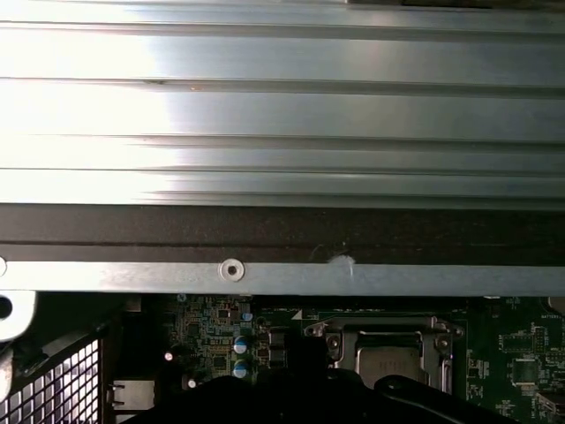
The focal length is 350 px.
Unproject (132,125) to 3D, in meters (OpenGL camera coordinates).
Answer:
(-0.106, 0.064, -0.245)

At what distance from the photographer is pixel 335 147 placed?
24.9 cm

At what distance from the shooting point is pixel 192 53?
241 millimetres

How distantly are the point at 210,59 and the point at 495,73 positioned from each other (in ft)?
0.661

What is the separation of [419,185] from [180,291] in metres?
0.217

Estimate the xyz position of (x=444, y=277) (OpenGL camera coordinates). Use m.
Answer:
(0.034, -0.013, -0.074)

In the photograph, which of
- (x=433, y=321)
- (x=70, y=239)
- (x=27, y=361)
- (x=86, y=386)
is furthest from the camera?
(x=433, y=321)

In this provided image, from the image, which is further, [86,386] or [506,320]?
[506,320]

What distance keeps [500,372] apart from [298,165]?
0.625ft

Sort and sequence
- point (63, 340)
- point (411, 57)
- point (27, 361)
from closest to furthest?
point (27, 361) → point (63, 340) → point (411, 57)

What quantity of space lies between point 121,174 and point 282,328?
15.5 centimetres

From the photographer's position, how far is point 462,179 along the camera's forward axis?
0.250 meters

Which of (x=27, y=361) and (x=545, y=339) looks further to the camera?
(x=545, y=339)

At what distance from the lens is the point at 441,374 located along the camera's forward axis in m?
0.217

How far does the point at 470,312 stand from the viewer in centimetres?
22.4

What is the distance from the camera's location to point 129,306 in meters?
0.196

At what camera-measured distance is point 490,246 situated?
0.074 meters

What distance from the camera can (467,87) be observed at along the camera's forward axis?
245mm

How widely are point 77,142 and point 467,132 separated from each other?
27.7 centimetres

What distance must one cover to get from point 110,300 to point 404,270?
131 mm

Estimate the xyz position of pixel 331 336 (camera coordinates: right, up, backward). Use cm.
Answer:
(3.1, -7.5, -21.8)

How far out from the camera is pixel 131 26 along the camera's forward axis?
0.239 meters

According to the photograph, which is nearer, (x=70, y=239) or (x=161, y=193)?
(x=70, y=239)
